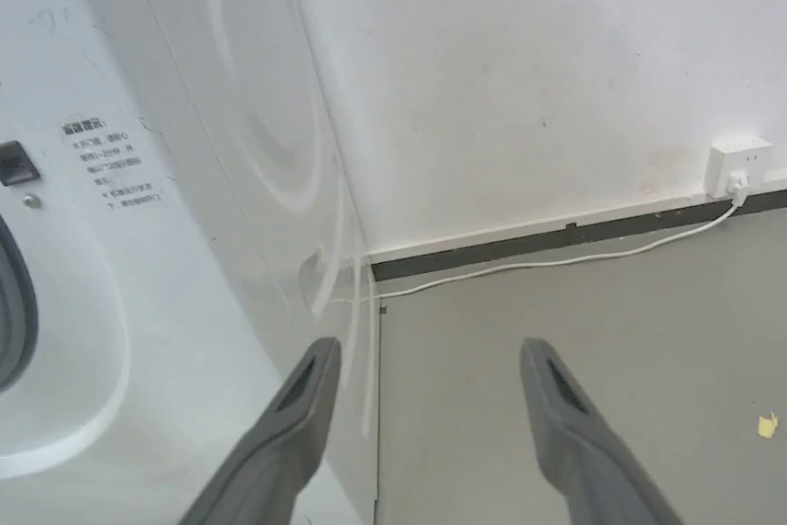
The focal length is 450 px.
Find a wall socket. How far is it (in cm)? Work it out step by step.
Location: (741, 154)
Edges: (707, 167), (769, 167)
Span in the image = 769 - 707 = 62 px
Physical span: about 10.4 cm
Distance = focal length * physical span / span in the image = 450 * 10.4 / 62 = 75.5 cm
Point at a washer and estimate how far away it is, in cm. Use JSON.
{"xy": [114, 149], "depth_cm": 22.0}
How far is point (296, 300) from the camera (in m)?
0.382
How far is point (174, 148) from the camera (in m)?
0.231
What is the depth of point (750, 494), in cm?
49.3
